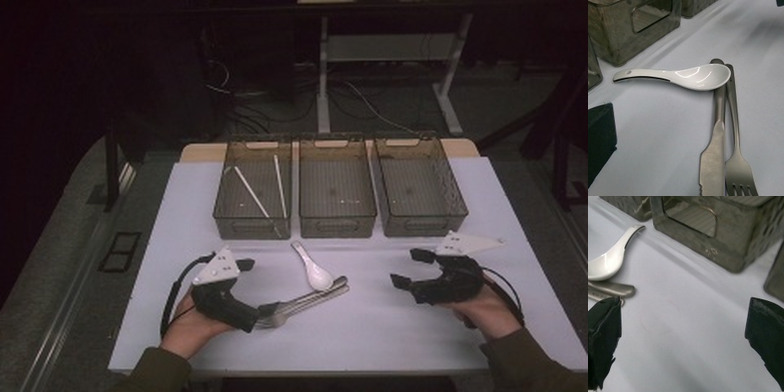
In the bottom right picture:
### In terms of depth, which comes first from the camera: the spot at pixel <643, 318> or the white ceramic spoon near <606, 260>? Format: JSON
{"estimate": "spot at pixel <643, 318>"}

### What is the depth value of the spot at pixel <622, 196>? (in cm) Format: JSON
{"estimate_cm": 28.5}

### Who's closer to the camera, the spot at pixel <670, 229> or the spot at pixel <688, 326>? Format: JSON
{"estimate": "spot at pixel <688, 326>"}

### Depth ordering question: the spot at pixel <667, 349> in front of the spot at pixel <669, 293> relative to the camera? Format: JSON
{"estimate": true}

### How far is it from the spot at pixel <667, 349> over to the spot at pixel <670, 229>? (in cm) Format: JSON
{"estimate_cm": 15.8}

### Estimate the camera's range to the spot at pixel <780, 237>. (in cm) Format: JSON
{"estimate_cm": 24.5}

